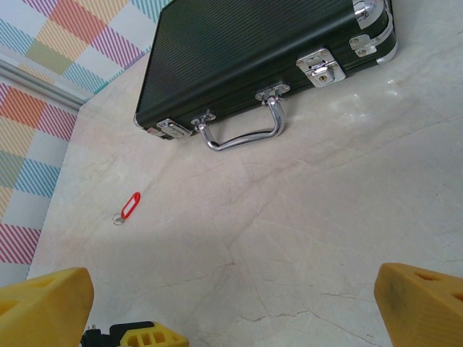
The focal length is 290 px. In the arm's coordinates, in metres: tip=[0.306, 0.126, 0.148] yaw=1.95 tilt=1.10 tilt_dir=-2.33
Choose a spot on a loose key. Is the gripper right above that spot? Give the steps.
Loose key: pixel (130, 204)
Spot straight below the gripper: (367, 301)
Offset right in the image ≈ -0.312 m
Offset up in the image ≈ 0.150 m
Image right, in the arm's axes = (cos(yaw), sin(yaw)) = (cos(1.95), sin(1.95)) = (-0.370, 0.929)
Image up, in the arm's axes = (-sin(yaw), cos(yaw)) = (-0.929, -0.370)
Move = offset right · image right + offset up · image up = -0.312 · (-0.370, 0.929) + 0.150 · (-0.929, -0.370) = (-0.024, -0.345) m
Goal = tip + move = (0.306, 0.126) + (-0.024, -0.345) = (0.282, -0.219) m
Length of the move = √((-0.024)² + (-0.345)²) = 0.346 m
Lined up (within 0.02 m)? 0.346 ≥ 0.02, so no
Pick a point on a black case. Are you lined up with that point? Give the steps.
Black case: pixel (267, 51)
Spot straight below the gripper: (367, 301)
Offset right in the image ≈ -0.016 m
Offset up in the image ≈ 0.188 m
Image right, in the arm's axes = (cos(yaw), sin(yaw)) = (cos(1.95), sin(1.95)) = (-0.370, 0.929)
Image up, in the arm's axes = (-sin(yaw), cos(yaw)) = (-0.929, -0.370)
Move = offset right · image right + offset up · image up = -0.016 · (-0.370, 0.929) + 0.188 · (-0.929, -0.370) = (-0.169, -0.084) m
Goal = tip + move = (0.306, 0.126) + (-0.169, -0.084) = (0.137, 0.042) m
Length of the move = √((-0.169)² + (-0.084)²) = 0.189 m
Lined up (within 0.02 m)? 0.189 ≥ 0.02, so no
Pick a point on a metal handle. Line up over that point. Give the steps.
Metal handle: pixel (243, 138)
Spot straight below the gripper: (367, 301)
Offset right in the image ≈ -0.086 m
Offset up in the image ≈ 0.162 m
Image right, in the arm's axes = (cos(yaw), sin(yaw)) = (cos(1.95), sin(1.95)) = (-0.370, 0.929)
Image up, in the arm's axes = (-sin(yaw), cos(yaw)) = (-0.929, -0.370)
Move = offset right · image right + offset up · image up = -0.086 · (-0.370, 0.929) + 0.162 · (-0.929, -0.370) = (-0.119, -0.140) m
Goal = tip + move = (0.306, 0.126) + (-0.119, -0.140) = (0.187, -0.014) m
Length of the move = √((-0.119)² + (-0.140)²) = 0.184 m
Lined up before moving (within 0.02 m)? 0.184 ≥ 0.02, so no
